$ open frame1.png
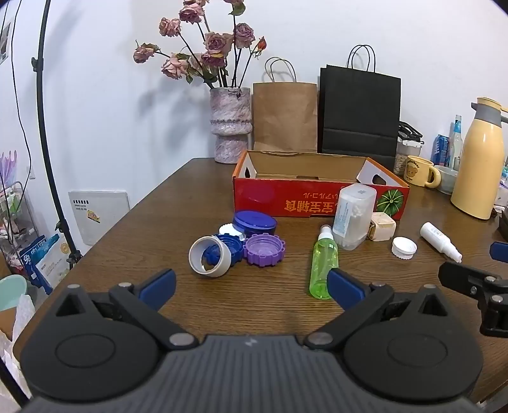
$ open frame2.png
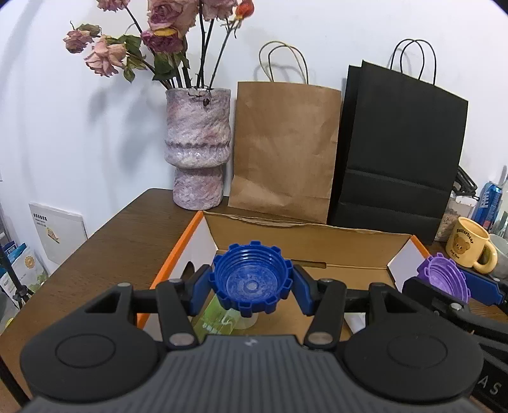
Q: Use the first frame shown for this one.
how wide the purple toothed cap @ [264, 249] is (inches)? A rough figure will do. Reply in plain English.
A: Width-wise, the purple toothed cap @ [264, 249] comes in at 2 in.
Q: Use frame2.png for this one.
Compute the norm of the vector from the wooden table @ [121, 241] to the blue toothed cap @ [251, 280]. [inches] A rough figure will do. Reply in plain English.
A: The wooden table @ [121, 241] and the blue toothed cap @ [251, 280] are 12 in apart.
